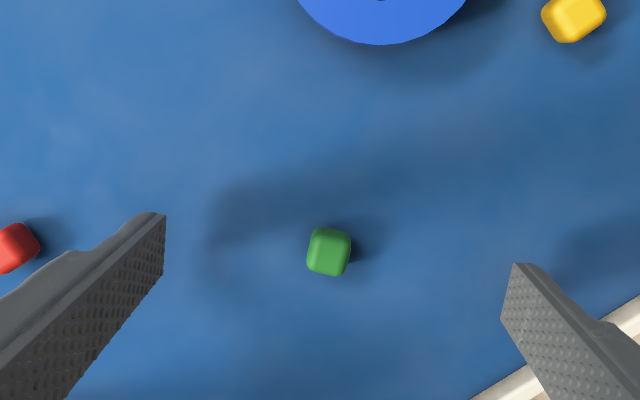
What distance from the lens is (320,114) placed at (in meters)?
0.21

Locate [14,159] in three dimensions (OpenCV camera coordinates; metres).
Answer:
(-0.122, -0.016, 0.220)

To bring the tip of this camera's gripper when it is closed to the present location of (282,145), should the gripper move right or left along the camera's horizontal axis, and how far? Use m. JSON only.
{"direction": "left", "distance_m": 0.021}

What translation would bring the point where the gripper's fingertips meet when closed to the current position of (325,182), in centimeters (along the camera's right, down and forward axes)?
(-0.4, -3.2, 1.3)

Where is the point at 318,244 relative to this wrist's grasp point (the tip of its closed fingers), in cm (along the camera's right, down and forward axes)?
(-0.7, -0.8, 0.3)

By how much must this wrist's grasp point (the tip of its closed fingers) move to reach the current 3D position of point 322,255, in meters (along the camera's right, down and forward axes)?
(-0.005, -0.004, 0.004)

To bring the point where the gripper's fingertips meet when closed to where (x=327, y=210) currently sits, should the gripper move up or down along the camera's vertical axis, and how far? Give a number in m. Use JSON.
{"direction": "up", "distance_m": 0.021}

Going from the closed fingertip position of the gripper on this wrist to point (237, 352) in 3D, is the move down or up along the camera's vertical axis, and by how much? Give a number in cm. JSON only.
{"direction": "down", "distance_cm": 4.1}

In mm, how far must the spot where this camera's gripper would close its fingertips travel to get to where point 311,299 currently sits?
32

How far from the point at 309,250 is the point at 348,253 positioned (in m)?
0.01

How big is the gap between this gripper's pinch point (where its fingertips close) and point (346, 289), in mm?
28

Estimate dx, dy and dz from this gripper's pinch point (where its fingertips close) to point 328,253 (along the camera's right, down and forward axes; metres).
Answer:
(-0.003, -0.005, 0.003)

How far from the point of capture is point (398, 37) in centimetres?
18.3

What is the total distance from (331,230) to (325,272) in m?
0.02

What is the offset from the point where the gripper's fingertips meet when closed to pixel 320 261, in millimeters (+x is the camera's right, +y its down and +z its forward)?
(-6, -2, 4)

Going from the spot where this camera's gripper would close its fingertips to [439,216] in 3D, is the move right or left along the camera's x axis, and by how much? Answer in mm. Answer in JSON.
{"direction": "right", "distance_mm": 42}

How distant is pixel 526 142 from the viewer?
0.699ft

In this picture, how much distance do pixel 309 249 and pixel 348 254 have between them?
15 mm

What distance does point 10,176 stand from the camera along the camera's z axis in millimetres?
222

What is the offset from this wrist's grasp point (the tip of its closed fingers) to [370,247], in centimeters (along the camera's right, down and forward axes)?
(1.5, -0.6, 1.9)
